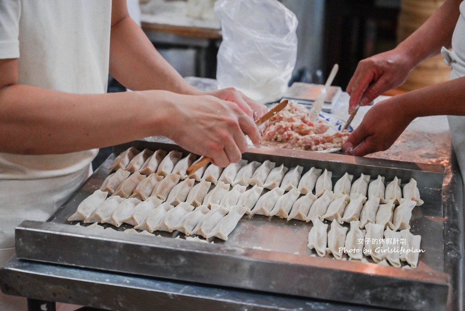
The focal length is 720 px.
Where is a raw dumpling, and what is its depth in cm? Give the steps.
Position in the image: (104, 209)
Opposite edges: (86, 222), (121, 197)
Size in pixels = √((121 − 86)² + (222 − 197)²) = 43 px
Actual size ≈ 7.0 cm
Depth = focal length × actual size / size in pixels = 720 × 7.0 / 43 = 117.2 cm
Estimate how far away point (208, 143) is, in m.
1.092
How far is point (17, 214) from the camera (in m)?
1.148
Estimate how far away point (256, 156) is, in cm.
136.3
